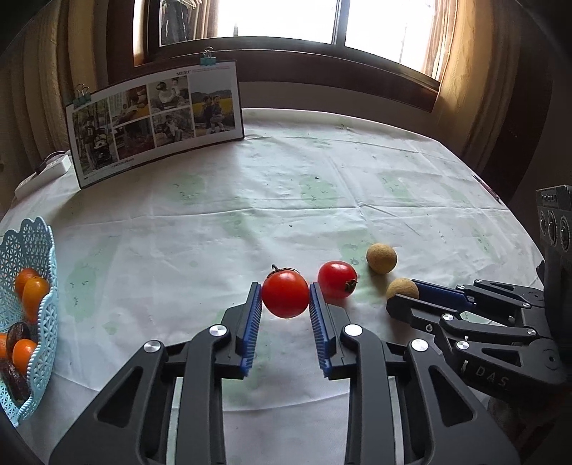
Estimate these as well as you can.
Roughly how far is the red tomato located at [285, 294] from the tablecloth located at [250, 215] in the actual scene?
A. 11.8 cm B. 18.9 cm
A
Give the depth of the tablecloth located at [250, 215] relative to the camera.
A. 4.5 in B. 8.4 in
B
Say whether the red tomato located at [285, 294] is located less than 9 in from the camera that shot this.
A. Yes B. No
A
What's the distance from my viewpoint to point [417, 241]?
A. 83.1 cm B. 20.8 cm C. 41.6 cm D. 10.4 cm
B
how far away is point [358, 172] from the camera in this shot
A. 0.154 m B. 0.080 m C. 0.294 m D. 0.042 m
C
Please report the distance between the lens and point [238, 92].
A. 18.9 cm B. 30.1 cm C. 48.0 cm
B
